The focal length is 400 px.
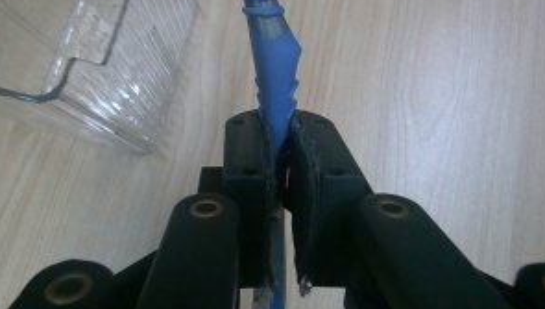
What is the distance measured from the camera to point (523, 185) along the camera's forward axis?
212 mm

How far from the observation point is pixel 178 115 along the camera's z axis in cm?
22.2

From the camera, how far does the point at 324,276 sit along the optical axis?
8.6cm

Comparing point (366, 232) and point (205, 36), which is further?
point (205, 36)

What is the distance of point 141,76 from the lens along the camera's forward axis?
17.4cm

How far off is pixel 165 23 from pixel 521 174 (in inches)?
7.62

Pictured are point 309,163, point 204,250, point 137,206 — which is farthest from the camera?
point 137,206

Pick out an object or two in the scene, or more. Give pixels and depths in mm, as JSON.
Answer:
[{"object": "fork", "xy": [270, 69], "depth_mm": 96}, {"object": "container", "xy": [21, 13], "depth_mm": 198}]

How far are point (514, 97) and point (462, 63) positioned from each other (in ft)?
0.102

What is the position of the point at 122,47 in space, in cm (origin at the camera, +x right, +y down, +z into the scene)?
(-5.7, -4.1, 14.7)

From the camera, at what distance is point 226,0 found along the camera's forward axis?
0.236 m

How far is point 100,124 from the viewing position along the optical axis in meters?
0.152

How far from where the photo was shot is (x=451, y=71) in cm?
22.5

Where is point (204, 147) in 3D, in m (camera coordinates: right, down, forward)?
(-0.038, -0.004, 0.218)

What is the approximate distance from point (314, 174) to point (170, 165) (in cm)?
14.9

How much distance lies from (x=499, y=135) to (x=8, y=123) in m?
0.274

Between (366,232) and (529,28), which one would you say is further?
(529,28)

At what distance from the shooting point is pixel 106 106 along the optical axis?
0.147m
